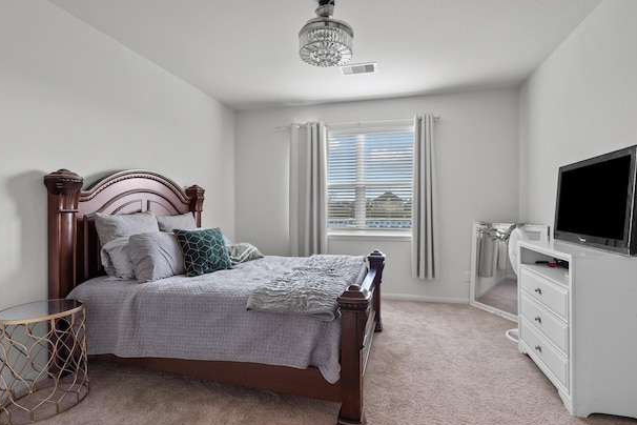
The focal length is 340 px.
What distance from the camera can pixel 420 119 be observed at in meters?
4.07

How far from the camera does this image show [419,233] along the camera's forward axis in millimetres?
4034

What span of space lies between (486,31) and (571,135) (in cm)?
107

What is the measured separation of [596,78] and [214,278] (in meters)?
2.98

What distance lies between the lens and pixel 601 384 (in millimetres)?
1780

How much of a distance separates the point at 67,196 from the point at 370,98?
326 cm

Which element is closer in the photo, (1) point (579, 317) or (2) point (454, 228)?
(1) point (579, 317)

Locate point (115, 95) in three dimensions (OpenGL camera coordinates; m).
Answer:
(-1.66, 0.96, -2.84)

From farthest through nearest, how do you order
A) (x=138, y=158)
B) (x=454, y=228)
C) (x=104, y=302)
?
(x=454, y=228) > (x=138, y=158) > (x=104, y=302)

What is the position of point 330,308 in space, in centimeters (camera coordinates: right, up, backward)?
(6, -49, -172)

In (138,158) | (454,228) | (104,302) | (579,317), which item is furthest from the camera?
(454,228)

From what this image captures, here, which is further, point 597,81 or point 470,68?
point 470,68

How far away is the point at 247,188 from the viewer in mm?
4746

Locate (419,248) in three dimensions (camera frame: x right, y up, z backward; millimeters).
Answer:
(1209, -433, -4035)

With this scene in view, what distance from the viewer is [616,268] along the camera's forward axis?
1.76 metres

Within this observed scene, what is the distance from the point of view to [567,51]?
2734 millimetres

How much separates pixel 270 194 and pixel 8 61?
2.90m

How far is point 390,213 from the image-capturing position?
4315 millimetres

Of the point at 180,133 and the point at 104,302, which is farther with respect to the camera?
the point at 180,133

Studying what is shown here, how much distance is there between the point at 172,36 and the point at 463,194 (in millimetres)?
3352

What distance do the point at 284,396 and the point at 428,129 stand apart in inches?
127

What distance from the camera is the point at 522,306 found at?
2.57m

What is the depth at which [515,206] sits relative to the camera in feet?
12.7
